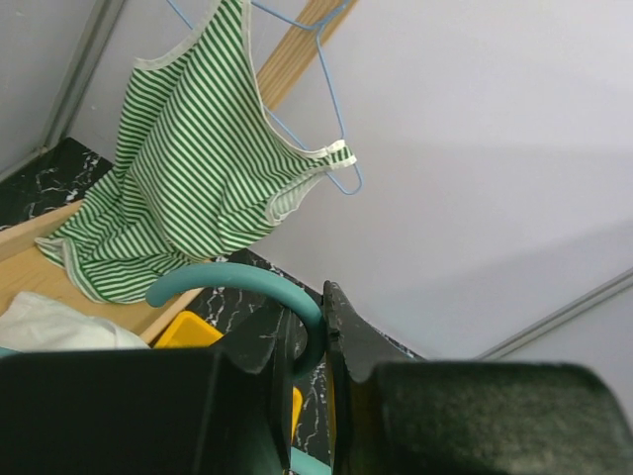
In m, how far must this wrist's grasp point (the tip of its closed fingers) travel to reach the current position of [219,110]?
0.432

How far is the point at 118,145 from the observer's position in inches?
22.80

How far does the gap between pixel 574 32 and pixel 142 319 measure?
0.841 m

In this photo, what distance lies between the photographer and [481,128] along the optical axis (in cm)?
73.1

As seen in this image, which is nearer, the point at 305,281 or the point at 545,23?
the point at 545,23

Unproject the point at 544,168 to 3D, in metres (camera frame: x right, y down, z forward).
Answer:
(0.463, -0.148, 0.780)

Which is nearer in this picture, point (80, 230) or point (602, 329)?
point (80, 230)

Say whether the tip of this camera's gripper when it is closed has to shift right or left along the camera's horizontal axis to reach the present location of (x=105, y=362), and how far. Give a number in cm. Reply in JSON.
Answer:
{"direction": "left", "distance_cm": 1.7}

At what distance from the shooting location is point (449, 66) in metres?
0.666

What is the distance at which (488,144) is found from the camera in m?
0.751

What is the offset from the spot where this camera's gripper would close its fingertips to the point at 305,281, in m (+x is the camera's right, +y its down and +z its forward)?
(-0.030, 0.082, 0.825)

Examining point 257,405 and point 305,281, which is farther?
point 305,281

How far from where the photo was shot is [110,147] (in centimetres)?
77.1

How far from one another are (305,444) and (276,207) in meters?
0.414

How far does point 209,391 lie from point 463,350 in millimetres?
1215

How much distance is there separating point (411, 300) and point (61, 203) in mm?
799

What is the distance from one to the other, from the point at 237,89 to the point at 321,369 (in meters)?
0.573

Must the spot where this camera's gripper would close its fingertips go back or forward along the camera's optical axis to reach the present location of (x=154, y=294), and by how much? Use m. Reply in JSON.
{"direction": "back", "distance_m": 0.036}

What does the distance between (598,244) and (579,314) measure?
206mm

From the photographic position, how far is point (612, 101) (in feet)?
2.293

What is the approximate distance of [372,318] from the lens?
105.0 cm

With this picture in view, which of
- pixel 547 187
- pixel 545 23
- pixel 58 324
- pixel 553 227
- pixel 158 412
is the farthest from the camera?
pixel 553 227

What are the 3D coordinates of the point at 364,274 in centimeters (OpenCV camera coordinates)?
(11.5, 8.3, 95.7)

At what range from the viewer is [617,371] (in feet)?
2.823

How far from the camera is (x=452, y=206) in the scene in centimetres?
83.6

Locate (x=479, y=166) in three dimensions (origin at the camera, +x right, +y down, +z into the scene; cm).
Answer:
(32.7, -15.1, 77.9)

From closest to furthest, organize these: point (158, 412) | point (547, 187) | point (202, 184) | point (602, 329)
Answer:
point (158, 412) → point (202, 184) → point (547, 187) → point (602, 329)
